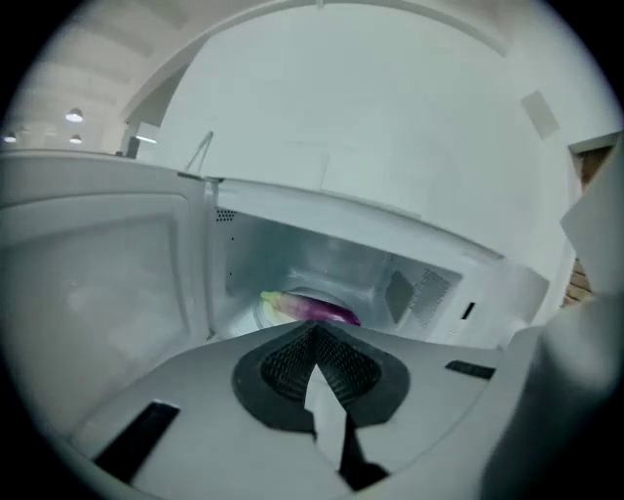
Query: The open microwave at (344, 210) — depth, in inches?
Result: 4.4 in, roughly.
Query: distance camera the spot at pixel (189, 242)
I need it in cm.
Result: Around 12.9 cm.
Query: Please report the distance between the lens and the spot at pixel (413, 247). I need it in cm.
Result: It's 10.4 cm away.
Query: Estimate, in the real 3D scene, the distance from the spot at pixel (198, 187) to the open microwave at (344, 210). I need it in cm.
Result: Best guess: 14.5 cm.
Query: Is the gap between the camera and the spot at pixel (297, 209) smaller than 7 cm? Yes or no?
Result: No
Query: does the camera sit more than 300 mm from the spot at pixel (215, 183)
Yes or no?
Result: No
